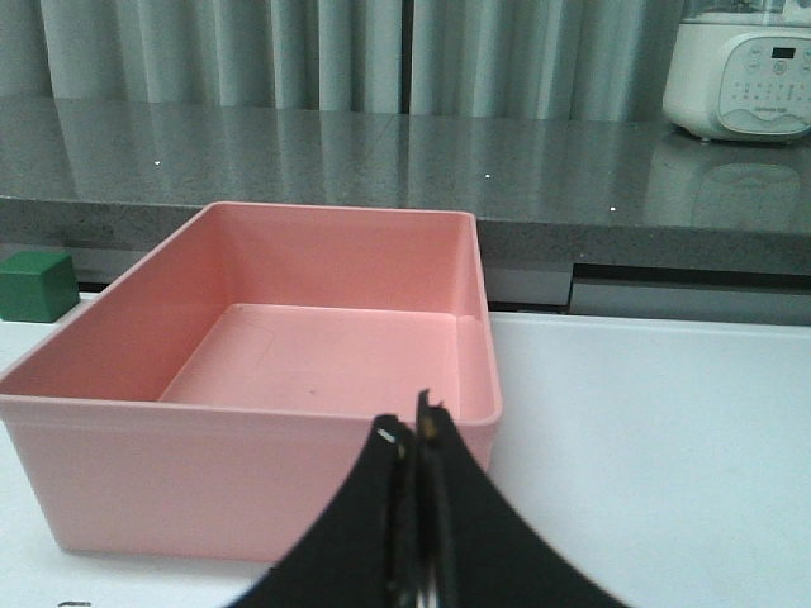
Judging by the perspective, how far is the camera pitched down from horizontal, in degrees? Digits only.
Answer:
26
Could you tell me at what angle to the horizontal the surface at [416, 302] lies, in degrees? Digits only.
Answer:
88
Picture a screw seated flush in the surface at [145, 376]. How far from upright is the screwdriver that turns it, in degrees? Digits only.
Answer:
87
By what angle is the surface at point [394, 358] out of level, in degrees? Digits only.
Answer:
1
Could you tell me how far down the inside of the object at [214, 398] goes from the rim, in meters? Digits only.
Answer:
0.10
